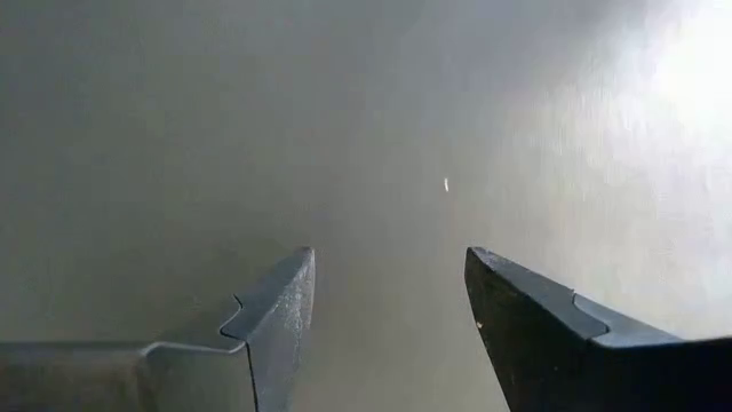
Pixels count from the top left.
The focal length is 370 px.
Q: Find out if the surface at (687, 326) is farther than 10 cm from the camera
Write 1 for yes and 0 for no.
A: 1
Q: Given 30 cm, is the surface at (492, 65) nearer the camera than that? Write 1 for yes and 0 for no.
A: 1
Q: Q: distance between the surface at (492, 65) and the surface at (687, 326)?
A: 17.3 cm
